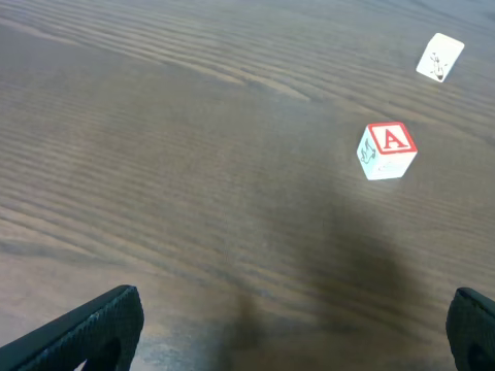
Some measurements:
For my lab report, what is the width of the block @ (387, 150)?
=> Something like 4.3 centimeters.
